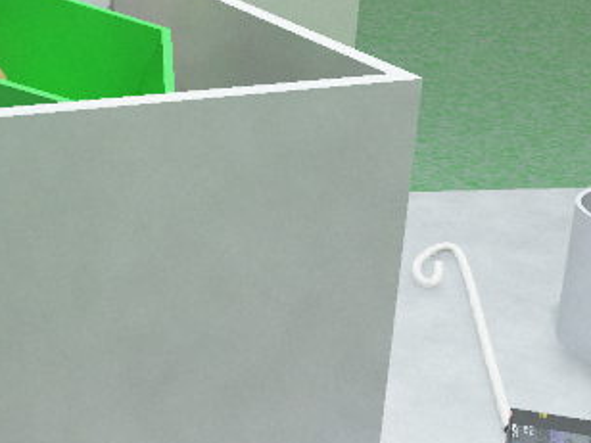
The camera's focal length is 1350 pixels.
Q: Tell me the distance from the viewpoint to the spot at x=476, y=302.
A: 90 cm.
Q: I need to know which of the spot at x=244, y=369 and the spot at x=403, y=426 is farther from the camera.
A: The spot at x=403, y=426.
Q: How far are the spot at x=327, y=422 and the spot at x=476, y=302 from each other?
A: 30 cm.
Q: Which is the more faraway one, the spot at x=520, y=250 or the spot at x=327, y=422?
A: The spot at x=520, y=250.
Q: Depth to the spot at x=315, y=348, please.
A: 60 cm.
Q: Along the viewing direction, how far away is the spot at x=365, y=87?
A: 57 cm.
Q: Tell me how far it is between the spot at x=403, y=426 and the spot at x=365, y=87.
A: 25 cm.
